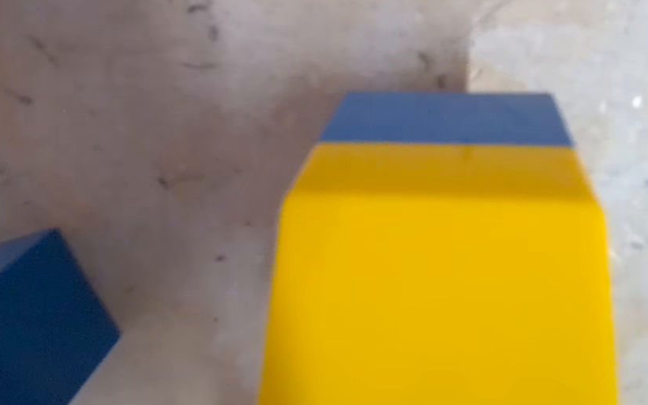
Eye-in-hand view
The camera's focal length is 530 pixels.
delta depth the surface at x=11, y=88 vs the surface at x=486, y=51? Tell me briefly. Roughly 2.7 centimetres farther from the camera.
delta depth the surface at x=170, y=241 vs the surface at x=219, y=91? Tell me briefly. Roughly 2.1 centimetres farther from the camera.
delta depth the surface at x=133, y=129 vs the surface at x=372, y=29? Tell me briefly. Roughly 2.2 centimetres farther from the camera.
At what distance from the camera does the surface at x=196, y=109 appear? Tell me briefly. Looks like 10.9 centimetres.
